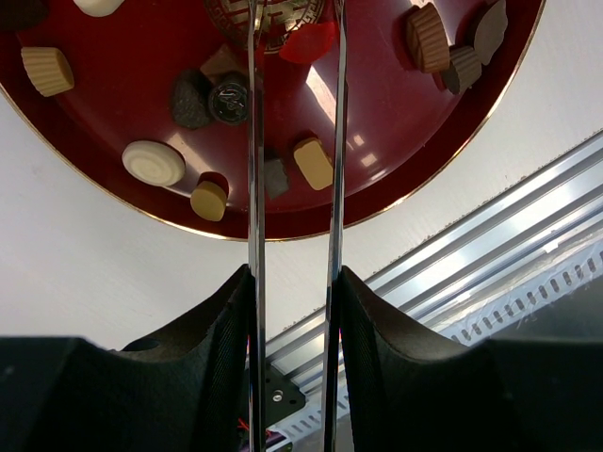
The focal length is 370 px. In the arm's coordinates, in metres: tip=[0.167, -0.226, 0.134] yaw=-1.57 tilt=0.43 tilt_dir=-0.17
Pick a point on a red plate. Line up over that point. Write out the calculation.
Red plate: pixel (409, 126)
Spot straight below the gripper: (283, 191)
Error right in the picture ≈ 0.086 m
Error up in the picture ≈ 0.036 m
Picture right, in the arm's axes = (cos(yaw), sin(yaw)) = (cos(-1.57), sin(-1.57)) = (0.001, -1.000)
Picture up, in the arm's axes = (-sin(yaw), cos(yaw)) = (1.000, 0.001)
Move = error right × picture right + error up × picture up = 0.086 × (0.001, -1.000) + 0.036 × (1.000, 0.001) = (0.036, -0.086) m
Target = tip + move = (0.167, -0.226) + (0.036, -0.086) = (0.203, -0.312) m
Distance to move = √(0.036² + (-0.086)²) = 0.093 m
Lined up already (within 0.02 m)? 0.093 ≥ 0.02, so no
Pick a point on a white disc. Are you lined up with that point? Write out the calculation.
White disc: pixel (152, 162)
Spot straight below the gripper: (283, 191)
Error right in the picture ≈ -0.081 m
Error up in the picture ≈ 0.018 m
Picture right, in the arm's axes = (cos(yaw), sin(yaw)) = (cos(-1.57), sin(-1.57)) = (0.001, -1.000)
Picture up, in the arm's axes = (-sin(yaw), cos(yaw)) = (1.000, 0.001)
Move = error right × picture right + error up × picture up = -0.081 × (0.001, -1.000) + 0.018 × (1.000, 0.001) = (0.018, 0.081) m
Target = tip + move = (0.167, -0.226) + (0.018, 0.081) = (0.185, -0.145) m
Distance to move = √(0.018² + 0.081²) = 0.083 m
Lined up (within 0.02 m)? 0.083 ≥ 0.02, so no
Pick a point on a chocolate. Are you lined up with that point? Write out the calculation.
Chocolate: pixel (191, 88)
Spot straight below the gripper: (283, 191)
Error right in the picture ≈ -0.051 m
Error up in the picture ≈ 0.062 m
Picture right, in the arm's axes = (cos(yaw), sin(yaw)) = (cos(-1.57), sin(-1.57)) = (0.001, -1.000)
Picture up, in the arm's axes = (-sin(yaw), cos(yaw)) = (1.000, 0.001)
Move = error right × picture right + error up × picture up = -0.051 × (0.001, -1.000) + 0.062 × (1.000, 0.001) = (0.062, 0.051) m
Target = tip + move = (0.167, -0.226) + (0.062, 0.051) = (0.229, -0.175) m
Distance to move = √(0.062² + 0.051²) = 0.080 m
Lined up (within 0.02 m)? 0.080 ≥ 0.02, so no
